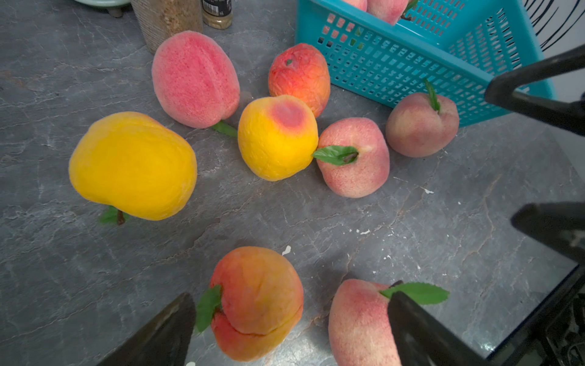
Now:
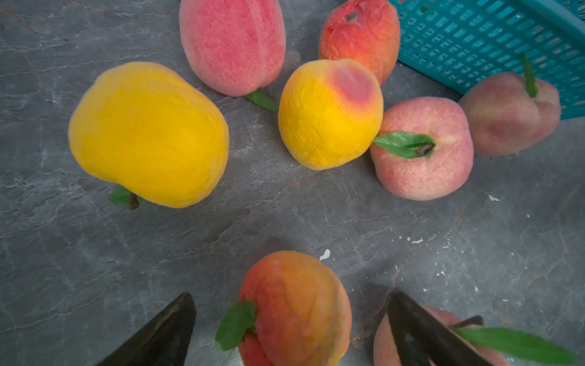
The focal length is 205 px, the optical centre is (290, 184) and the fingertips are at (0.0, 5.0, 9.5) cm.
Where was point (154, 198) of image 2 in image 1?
[137, 213]
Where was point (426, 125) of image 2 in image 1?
[350, 139]
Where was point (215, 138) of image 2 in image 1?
[184, 163]
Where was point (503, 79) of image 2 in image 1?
[414, 98]
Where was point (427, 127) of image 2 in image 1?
[351, 140]
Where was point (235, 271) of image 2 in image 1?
[209, 271]
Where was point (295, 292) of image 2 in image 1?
[249, 272]
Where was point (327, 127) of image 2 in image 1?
[271, 147]
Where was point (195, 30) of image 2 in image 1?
[164, 84]
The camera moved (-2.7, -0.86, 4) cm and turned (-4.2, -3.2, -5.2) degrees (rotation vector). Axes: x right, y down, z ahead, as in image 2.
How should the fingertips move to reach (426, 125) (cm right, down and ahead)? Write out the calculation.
In image 1: (350, 139)
Lens distortion: small
With the camera's turn undone = (350, 139) rotated by (4.2, 3.2, 5.2) degrees = (369, 128)
Parallax in x = 369 - 426 = -57 px
Pixels from centre = 369 - 290 = 79 px
Depth = (focal length · move right - pixels from centre · move ahead) / parallax = (205 · (-2.7) - 79 · 4) / (-57) = (-553.5 - 316) / (-57) = -869.5 / (-57) = 15.3 cm
Right of the camera ≈ 10.2 cm
Down from the camera ≈ -4.2 cm
Offset = (right, down, depth) - fingertips = (10.2, -4.2, 15.3) - (0.0, 5.0, 9.5) = (10.2, -9.2, 5.8) cm
Between the fingers? no
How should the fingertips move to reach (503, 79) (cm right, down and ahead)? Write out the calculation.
In image 1: (414, 98)
Lens distortion: small
With the camera's turn undone = (414, 98) rotated by (4.2, 3.2, 5.2) degrees = (443, 89)
Parallax in x = 443 - 503 = -60 px
Pixels from centre = 443 - 290 = 153 px
Depth = (focal length · move right - pixels from centre · move ahead) / parallax = (205 · (-2.7) - 153 · 4) / (-60) = (-553.5 - 612) / (-60) = -1165.5 / (-60) = 19.4 cm
Right of the camera ≈ 20.2 cm
Down from the camera ≈ -9.4 cm
Offset = (right, down, depth) - fingertips = (20.2, -9.4, 19.4) - (0.0, 5.0, 9.5) = (20.2, -14.4, 9.9) cm
Between the fingers? no
